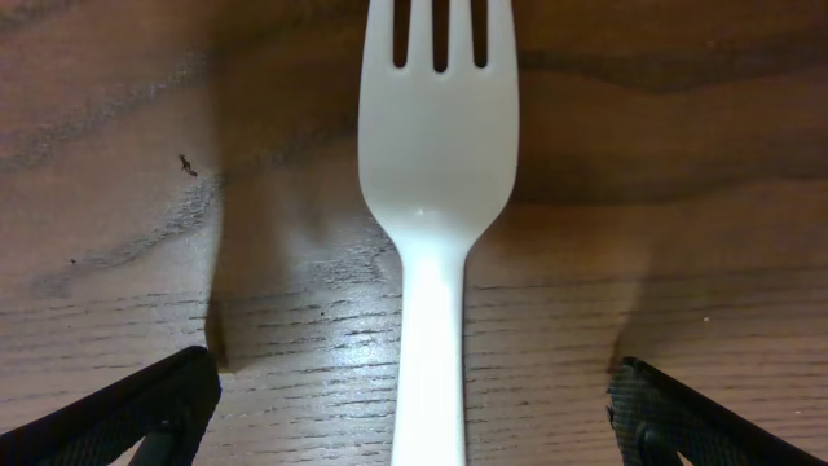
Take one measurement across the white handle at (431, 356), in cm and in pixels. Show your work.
Physical size ≈ 1.4 cm
Edges: (399, 356), (460, 356)
Apparent size = 460 - 399 = 61 px
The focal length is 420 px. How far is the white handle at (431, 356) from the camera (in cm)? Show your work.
Depth = focal length · physical size / apparent size = 420 · 1.4 / 61 = 9.6 cm
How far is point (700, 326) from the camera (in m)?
0.094
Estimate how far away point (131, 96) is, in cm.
7.6
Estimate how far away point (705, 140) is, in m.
0.077
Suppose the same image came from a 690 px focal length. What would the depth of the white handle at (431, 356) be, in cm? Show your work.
Depth = focal length · physical size / apparent size = 690 · 1.4 / 61 = 15.8 cm
